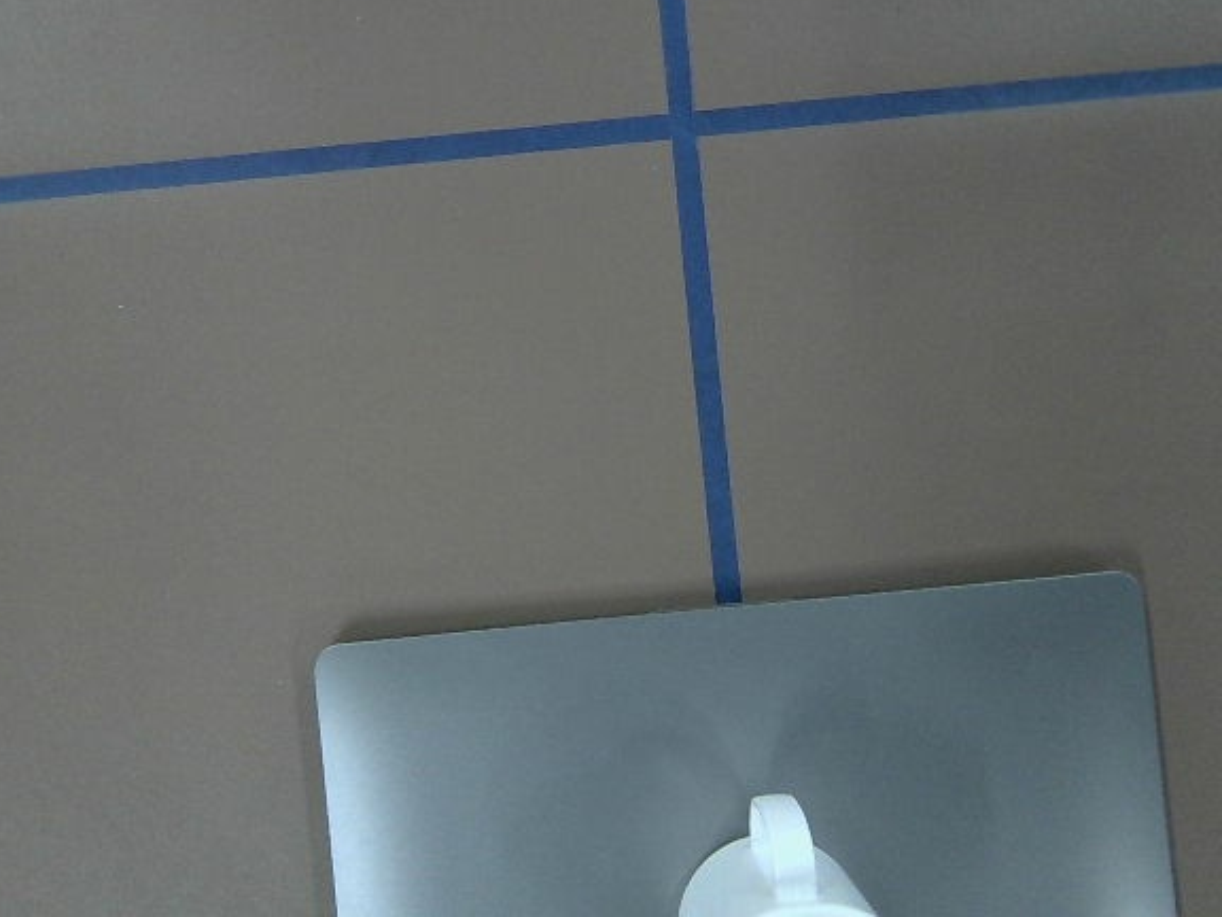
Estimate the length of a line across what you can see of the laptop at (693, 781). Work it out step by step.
Real size ~ 29.7 cm
Opposite edges: (327, 812), (1158, 742)
Size in pixels = sqrt((1158 - 327)**2 + (812 - 742)**2) = 834 px
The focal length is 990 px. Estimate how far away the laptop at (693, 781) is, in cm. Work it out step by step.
Depth = focal length * real size / size in pixels = 990 * 29.7 / 834 = 35.3 cm
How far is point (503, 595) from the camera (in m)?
0.366
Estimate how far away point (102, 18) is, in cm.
37.4
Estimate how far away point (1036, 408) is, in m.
0.361
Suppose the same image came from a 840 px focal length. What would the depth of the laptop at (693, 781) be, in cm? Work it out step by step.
Depth = focal length * real size / size in pixels = 840 * 29.7 / 834 = 29.9 cm
